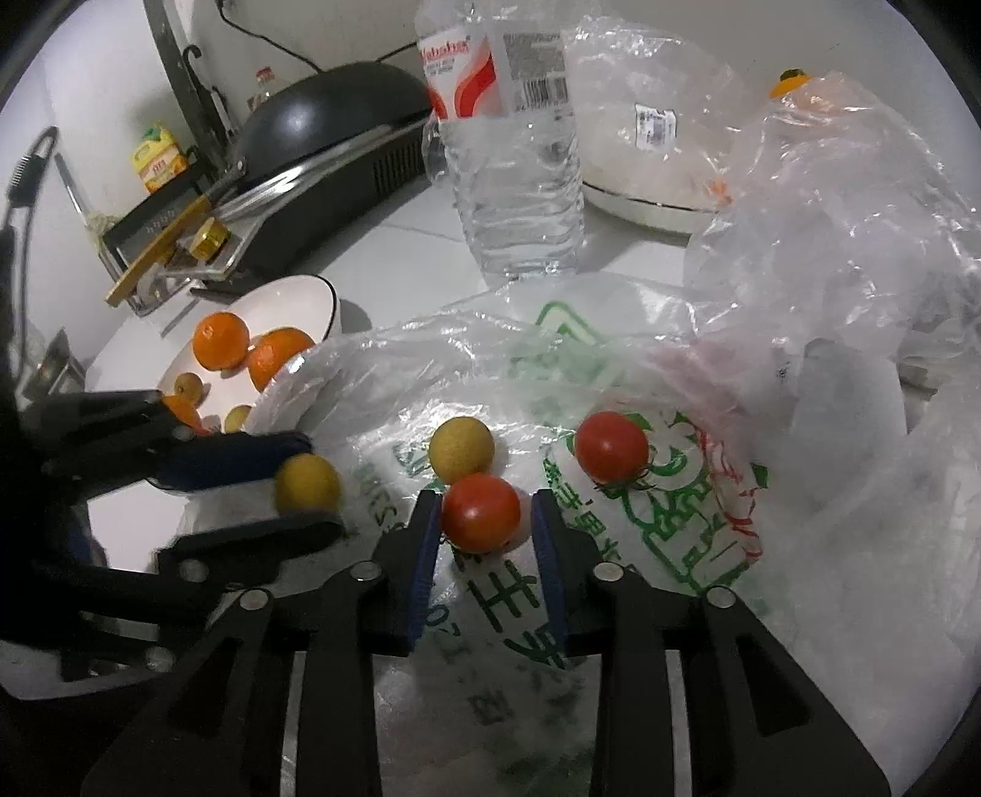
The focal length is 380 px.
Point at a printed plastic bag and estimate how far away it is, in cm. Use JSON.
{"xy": [659, 109], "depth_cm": 17.7}
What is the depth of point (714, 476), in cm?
11.2
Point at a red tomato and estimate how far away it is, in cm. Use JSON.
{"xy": [482, 507], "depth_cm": 11.6}
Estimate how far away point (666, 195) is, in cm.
19.6
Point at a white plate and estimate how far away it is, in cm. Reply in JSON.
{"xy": [305, 303], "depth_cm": 23.3}
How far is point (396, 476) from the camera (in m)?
0.159
